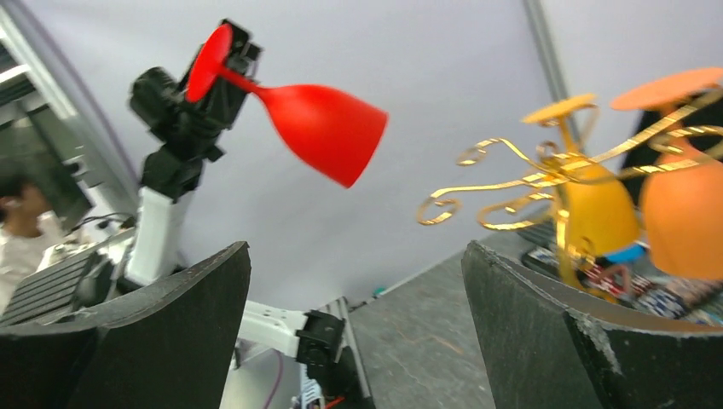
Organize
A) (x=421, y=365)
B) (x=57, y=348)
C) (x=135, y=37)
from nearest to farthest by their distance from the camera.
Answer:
(x=57, y=348), (x=421, y=365), (x=135, y=37)

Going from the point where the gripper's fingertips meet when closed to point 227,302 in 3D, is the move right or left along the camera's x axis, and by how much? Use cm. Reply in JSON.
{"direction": "left", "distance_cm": 4.2}

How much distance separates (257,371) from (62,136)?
648mm

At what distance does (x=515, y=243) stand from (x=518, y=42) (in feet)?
1.584

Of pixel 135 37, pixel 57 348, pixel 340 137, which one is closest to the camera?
pixel 57 348

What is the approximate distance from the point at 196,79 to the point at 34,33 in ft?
2.222

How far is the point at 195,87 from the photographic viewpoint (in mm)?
307

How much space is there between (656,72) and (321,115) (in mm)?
703

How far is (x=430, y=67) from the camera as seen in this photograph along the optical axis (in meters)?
0.862

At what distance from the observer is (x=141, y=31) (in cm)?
74.3

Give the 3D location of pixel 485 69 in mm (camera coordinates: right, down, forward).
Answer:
(303, -329, 884)

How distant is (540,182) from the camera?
325 mm

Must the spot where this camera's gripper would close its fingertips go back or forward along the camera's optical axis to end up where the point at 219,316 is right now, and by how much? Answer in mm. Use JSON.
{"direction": "back", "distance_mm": 35}

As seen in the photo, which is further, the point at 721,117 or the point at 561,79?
the point at 561,79

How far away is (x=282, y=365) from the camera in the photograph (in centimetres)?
80.9

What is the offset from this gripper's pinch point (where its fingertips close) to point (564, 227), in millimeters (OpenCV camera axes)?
(186, 2, 180)

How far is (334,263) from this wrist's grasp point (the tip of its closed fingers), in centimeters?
80.1

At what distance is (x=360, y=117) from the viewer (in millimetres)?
333

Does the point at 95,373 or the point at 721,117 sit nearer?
the point at 95,373

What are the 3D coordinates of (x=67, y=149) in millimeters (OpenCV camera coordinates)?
(-605, -117, 757)

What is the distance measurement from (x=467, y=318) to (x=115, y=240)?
2.495 feet

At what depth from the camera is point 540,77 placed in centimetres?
91.1

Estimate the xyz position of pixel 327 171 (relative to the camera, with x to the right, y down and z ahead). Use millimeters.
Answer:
(-30, -32, 344)

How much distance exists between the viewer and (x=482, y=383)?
1.778 ft

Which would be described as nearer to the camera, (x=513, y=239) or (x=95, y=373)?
(x=95, y=373)

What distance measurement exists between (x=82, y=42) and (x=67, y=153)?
22.7 cm

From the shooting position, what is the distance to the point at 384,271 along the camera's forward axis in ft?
3.164
